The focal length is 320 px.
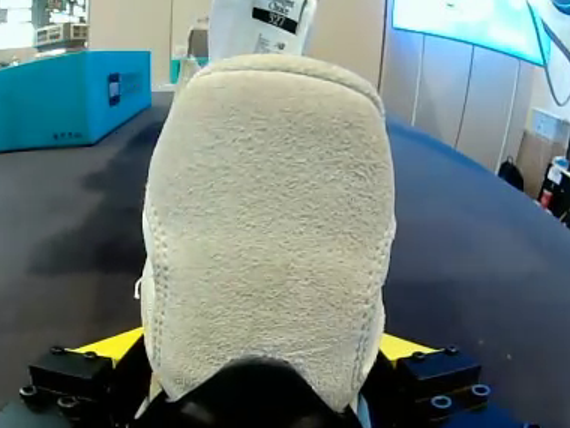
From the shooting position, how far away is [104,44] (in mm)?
2119

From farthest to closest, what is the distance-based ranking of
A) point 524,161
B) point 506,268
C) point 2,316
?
point 524,161 → point 506,268 → point 2,316

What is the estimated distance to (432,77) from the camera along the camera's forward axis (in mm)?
2079

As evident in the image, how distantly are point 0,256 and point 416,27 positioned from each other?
216.5 cm

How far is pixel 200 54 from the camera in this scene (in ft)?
5.430

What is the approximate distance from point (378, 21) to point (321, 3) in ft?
1.375

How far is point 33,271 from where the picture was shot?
6.28 inches

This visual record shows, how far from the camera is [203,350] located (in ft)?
0.210

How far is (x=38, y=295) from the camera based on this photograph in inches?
5.64

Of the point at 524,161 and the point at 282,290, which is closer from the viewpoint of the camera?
the point at 282,290

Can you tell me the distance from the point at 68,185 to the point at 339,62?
216.8 cm

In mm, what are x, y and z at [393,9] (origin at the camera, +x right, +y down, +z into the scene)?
(744, -1325, 1684)

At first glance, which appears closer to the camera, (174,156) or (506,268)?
(174,156)

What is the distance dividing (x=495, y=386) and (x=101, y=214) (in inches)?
11.94

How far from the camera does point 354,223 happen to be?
0.064m

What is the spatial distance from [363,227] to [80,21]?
522.4 centimetres

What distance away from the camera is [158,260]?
0.207 ft

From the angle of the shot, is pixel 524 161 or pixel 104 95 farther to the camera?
pixel 524 161

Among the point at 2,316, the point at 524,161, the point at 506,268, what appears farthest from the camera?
the point at 524,161

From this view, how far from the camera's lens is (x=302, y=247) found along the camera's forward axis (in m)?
0.063

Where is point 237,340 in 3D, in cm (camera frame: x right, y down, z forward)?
(-1.0, 2.7, 6.4)

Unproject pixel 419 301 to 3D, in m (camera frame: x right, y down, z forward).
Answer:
(0.084, 0.054, 0.180)

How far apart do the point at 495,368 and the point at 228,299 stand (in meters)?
0.160
